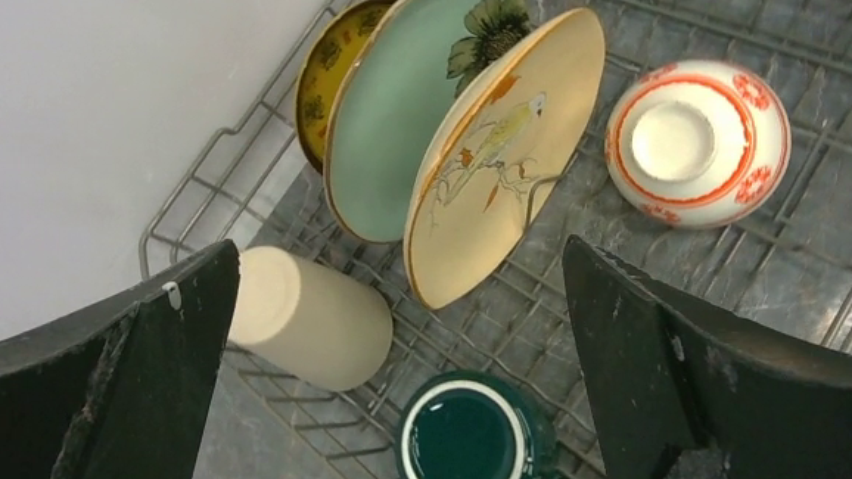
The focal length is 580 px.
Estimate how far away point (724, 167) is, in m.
0.343
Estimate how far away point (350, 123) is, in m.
0.334
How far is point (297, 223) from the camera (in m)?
0.527
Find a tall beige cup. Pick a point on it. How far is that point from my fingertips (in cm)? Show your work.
Where the fingertips would meet: at (400, 254), depth ~ 14.9 cm
Tall beige cup: at (307, 316), depth ~ 34.4 cm
Forward = object depth - fingertip depth = 34.4 - 14.9 = 19.5 cm
Right of the fingertips ~ -5.7 cm
Down from the fingertips ~ 6.1 cm
Straight-line distance = sqrt(forward**2 + right**2 + down**2) = sqrt(19.5**2 + (-5.7)**2 + 6.1**2) = 21.2 cm
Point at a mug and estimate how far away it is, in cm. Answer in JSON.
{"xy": [469, 448], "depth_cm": 31.5}
